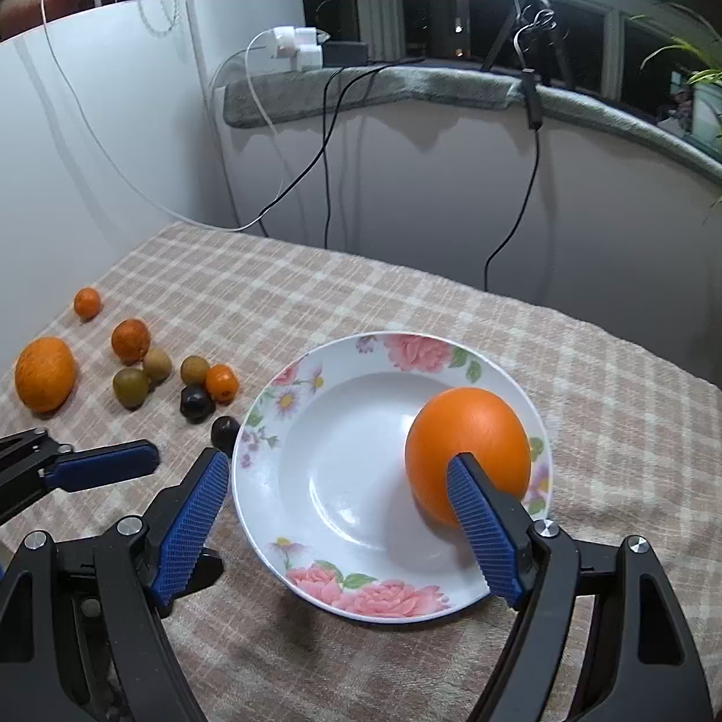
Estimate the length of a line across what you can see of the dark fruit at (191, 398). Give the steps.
Physical size: about 2.7 cm
Opposite edges: (184, 387), (205, 419)
Size in the image = sqrt((205 - 184)^2 + (419 - 387)^2) = 38 px
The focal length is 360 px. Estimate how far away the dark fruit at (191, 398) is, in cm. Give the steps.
Depth = focal length * physical size / size in the image = 360 * 2.7 / 38 = 25.6 cm
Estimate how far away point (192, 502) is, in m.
0.085
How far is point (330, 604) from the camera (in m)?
0.133
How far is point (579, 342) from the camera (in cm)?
26.3
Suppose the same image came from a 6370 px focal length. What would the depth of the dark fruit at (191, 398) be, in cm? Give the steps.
Depth = focal length * physical size / size in the image = 6370 * 2.7 / 38 = 452.6 cm
